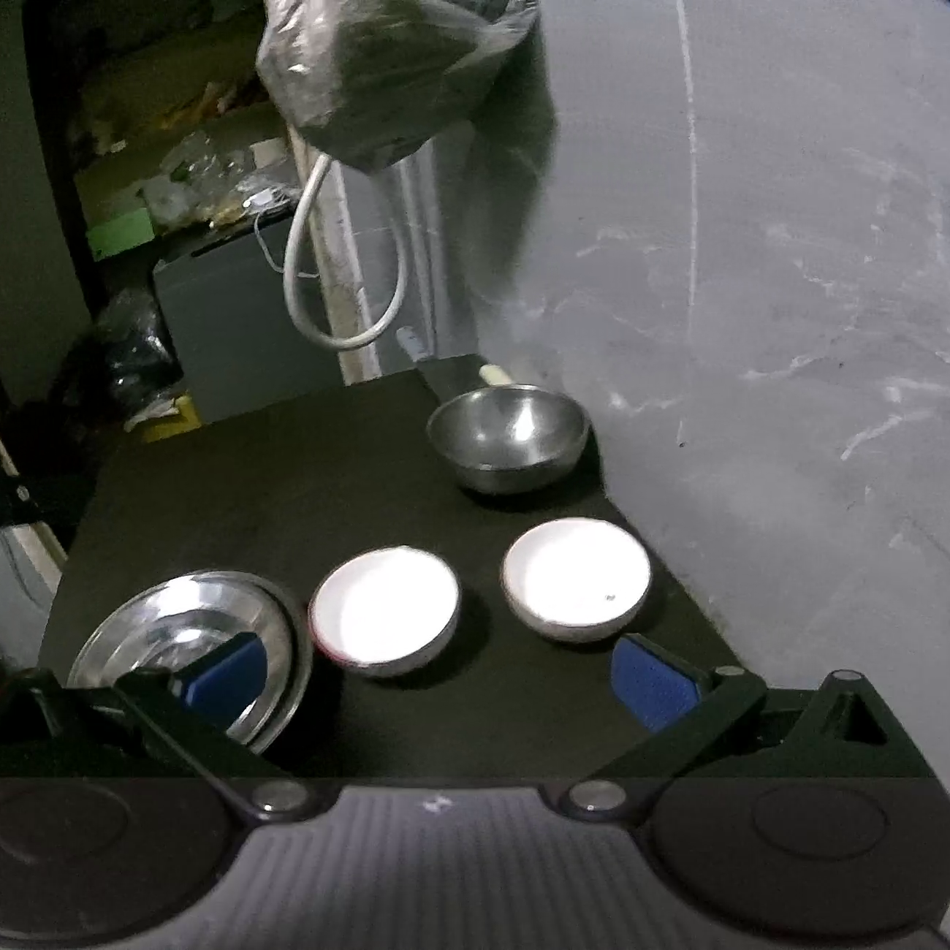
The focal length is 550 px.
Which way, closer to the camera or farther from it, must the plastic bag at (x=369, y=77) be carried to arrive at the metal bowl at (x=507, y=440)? farther
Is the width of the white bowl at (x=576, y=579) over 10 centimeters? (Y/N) N
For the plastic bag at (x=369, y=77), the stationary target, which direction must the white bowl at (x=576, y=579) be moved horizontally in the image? left
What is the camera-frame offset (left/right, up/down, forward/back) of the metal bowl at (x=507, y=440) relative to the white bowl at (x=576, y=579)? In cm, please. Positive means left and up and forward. [+3.1, +9.9, +10.7]
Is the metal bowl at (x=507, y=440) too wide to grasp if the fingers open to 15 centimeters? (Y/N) N
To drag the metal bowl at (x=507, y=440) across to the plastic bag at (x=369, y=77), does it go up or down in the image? up
